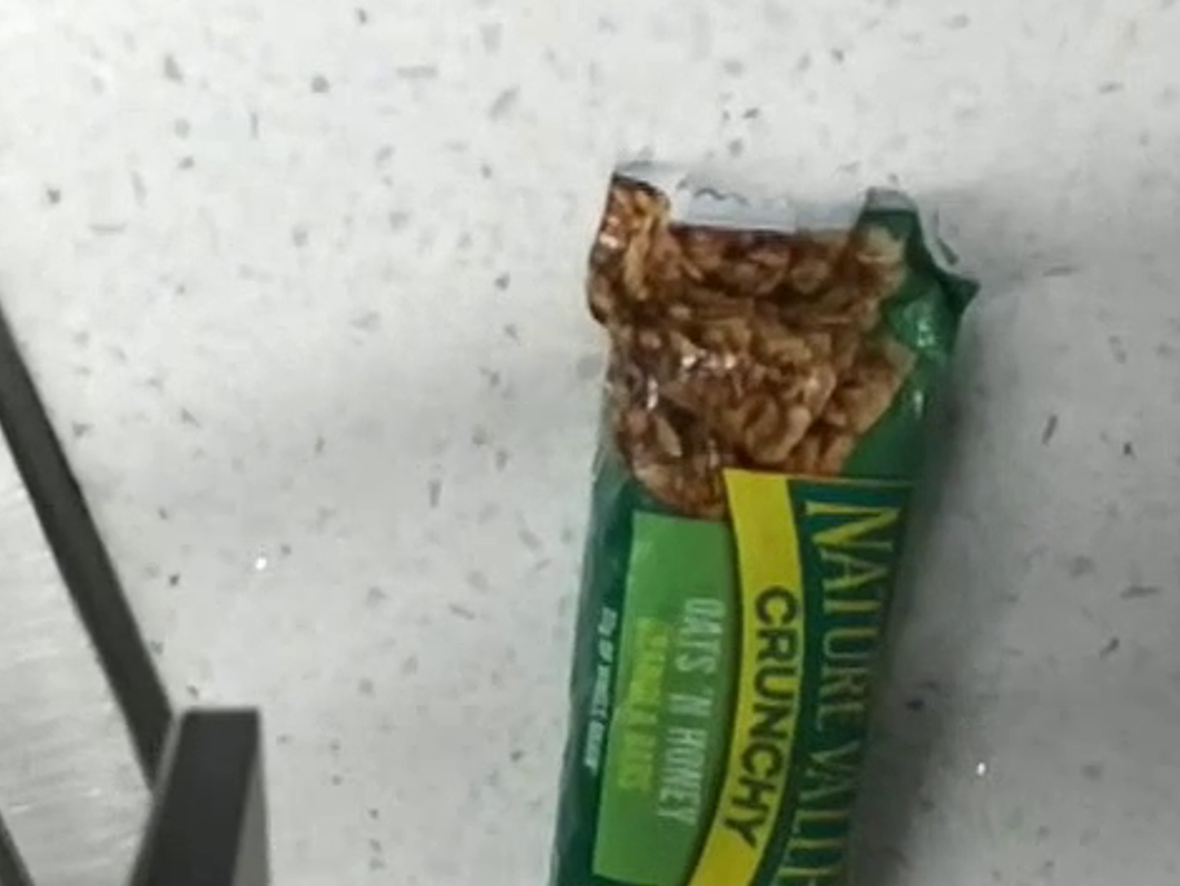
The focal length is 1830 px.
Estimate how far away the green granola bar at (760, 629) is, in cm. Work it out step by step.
Actual size ≈ 4.0 cm
Edges: (577, 610), (887, 643)
Size in pixels = √((887 − 577)² + (643 − 610)²) = 312 px
Depth = focal length × actual size ÷ size in pixels = 1830 × 4.0 ÷ 312 = 23.5 cm
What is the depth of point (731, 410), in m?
0.229
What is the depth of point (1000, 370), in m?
0.247
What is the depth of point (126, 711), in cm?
27.2
